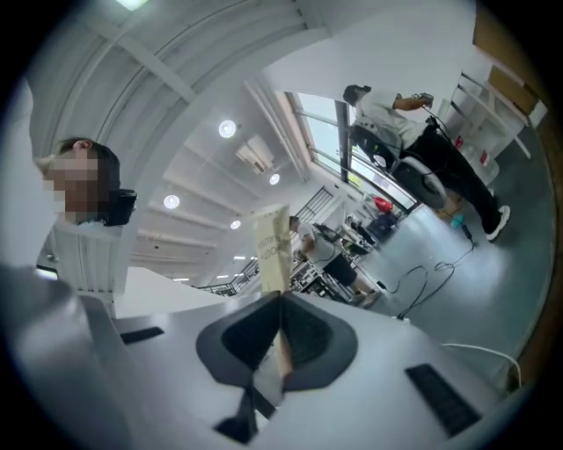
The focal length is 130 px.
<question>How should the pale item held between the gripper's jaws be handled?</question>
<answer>It should be held gently but steadily, so that it is neither crushed nor dropped.</answer>
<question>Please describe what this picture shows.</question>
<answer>A fisheye view shows a dark gripper holding a pale, labelled item above a light surface, with several people in a bright, white-walled room behind it.</answer>
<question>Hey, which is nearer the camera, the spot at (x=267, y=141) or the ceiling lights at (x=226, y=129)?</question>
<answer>The ceiling lights at (x=226, y=129)</answer>
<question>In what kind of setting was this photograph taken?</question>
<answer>A bright indoor workspace</answer>
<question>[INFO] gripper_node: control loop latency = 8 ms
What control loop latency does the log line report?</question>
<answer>8 ms</answer>
